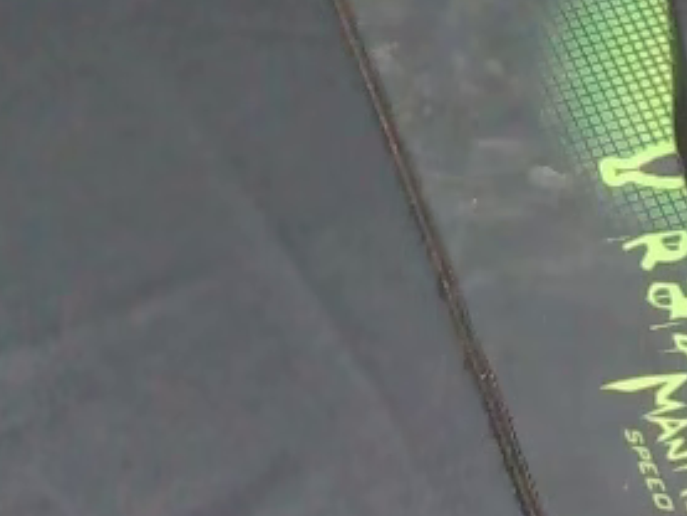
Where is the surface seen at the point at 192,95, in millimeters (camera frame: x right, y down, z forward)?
(-45, -48, 449)

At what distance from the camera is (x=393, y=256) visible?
41.3cm

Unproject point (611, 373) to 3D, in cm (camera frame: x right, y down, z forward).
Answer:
(6.9, 3.0, 38.6)

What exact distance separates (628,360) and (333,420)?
7.8cm

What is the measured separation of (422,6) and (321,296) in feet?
0.345

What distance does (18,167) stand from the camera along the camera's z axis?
44.1cm

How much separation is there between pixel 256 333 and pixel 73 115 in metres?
0.096

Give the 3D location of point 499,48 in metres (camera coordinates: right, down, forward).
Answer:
(0.047, -0.062, 0.446)

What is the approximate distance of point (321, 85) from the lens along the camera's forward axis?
1.467ft

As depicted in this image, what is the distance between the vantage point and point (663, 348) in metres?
0.388

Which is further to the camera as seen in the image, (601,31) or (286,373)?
(601,31)

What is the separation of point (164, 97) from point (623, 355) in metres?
0.158

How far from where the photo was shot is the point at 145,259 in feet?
1.379

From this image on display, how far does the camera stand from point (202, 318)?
408mm

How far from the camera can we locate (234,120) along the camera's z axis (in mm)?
443

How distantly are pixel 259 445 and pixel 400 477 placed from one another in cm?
3.8

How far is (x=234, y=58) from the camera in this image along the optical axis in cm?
45.5

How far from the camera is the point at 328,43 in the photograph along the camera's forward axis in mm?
456

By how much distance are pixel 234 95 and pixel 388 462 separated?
0.421ft

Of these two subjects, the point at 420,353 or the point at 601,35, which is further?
the point at 601,35
